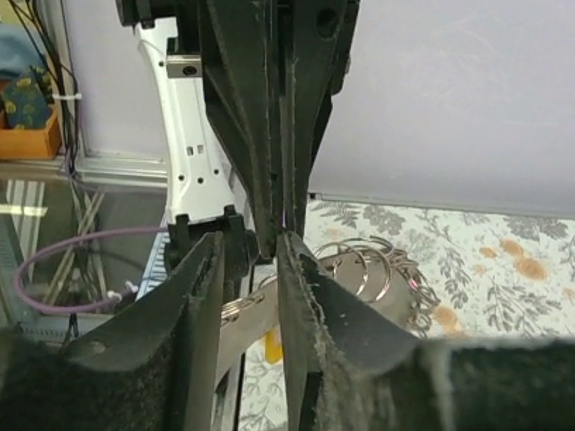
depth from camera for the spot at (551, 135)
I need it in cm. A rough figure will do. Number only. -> 82
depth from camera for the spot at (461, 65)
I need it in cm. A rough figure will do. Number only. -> 76
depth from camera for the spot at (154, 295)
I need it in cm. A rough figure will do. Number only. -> 10
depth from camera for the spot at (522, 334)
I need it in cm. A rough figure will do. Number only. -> 65
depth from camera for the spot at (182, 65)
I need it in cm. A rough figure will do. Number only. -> 23
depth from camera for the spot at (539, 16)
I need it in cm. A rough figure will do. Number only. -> 71
